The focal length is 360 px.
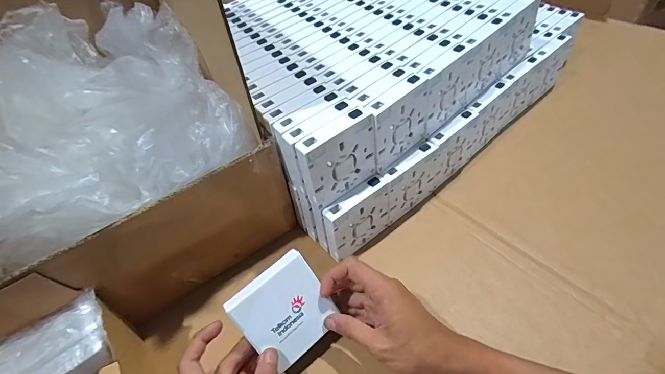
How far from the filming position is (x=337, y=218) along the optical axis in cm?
39.8

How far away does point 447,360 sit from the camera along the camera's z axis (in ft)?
1.027

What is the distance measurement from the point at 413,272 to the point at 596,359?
0.626ft

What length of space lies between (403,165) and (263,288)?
0.216 metres

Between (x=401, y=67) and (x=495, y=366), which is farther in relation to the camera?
(x=401, y=67)

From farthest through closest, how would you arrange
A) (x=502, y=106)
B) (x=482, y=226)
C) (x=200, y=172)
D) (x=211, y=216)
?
(x=502, y=106)
(x=482, y=226)
(x=211, y=216)
(x=200, y=172)

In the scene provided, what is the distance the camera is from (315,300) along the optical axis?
361 millimetres

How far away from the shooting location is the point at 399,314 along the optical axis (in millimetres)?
330

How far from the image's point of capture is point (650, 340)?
0.354 metres

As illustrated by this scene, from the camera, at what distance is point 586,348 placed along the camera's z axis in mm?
360

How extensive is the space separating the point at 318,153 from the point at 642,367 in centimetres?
36.9

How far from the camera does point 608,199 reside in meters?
0.493

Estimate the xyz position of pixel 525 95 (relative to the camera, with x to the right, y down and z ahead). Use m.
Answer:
(0.308, -0.145, 0.577)

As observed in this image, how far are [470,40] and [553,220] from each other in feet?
0.819

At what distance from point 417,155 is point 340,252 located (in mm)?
151

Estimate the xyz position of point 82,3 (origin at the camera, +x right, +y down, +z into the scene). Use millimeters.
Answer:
(-317, -233, 460)

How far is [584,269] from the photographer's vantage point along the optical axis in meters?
0.413

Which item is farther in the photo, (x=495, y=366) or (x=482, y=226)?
(x=482, y=226)

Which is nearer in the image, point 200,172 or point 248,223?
point 200,172

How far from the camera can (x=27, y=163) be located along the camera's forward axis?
33.7 centimetres

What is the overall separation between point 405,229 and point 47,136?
0.412m

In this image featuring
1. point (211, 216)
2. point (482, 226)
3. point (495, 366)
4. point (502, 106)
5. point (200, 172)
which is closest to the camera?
point (495, 366)

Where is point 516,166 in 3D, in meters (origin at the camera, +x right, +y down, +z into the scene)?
(0.267, -0.030, 0.526)
